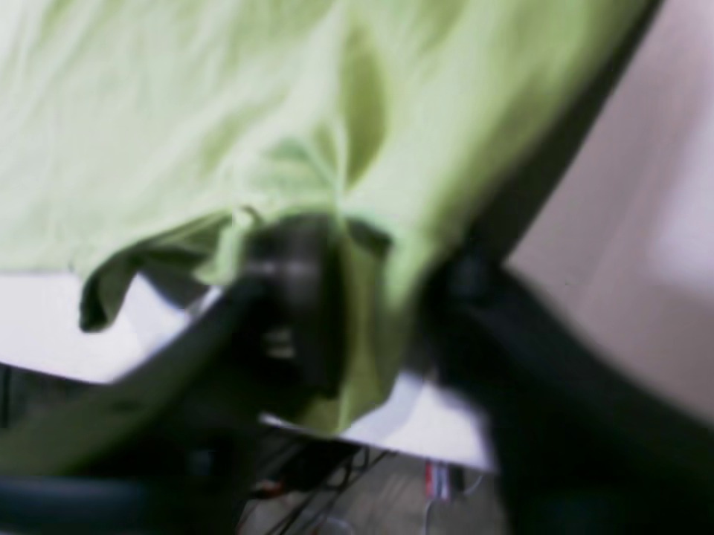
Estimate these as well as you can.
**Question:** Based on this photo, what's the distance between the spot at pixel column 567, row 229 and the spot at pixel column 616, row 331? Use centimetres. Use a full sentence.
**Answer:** The distance separating the spot at pixel column 567, row 229 and the spot at pixel column 616, row 331 is roughly 2.8 cm.

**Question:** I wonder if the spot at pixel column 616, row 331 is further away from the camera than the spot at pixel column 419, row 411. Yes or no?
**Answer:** No

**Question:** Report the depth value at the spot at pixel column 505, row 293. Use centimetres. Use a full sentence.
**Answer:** The spot at pixel column 505, row 293 has a depth from the camera of 7.8 cm.

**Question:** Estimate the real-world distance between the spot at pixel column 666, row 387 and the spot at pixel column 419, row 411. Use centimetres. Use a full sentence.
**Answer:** The actual distance between the spot at pixel column 666, row 387 and the spot at pixel column 419, row 411 is close to 6.6 cm.

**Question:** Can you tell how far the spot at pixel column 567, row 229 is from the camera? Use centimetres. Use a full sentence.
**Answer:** The spot at pixel column 567, row 229 lies at roughly 10.0 cm from the camera.

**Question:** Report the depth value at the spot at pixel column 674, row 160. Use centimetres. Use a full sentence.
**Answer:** The spot at pixel column 674, row 160 sits 8.8 cm from the camera.

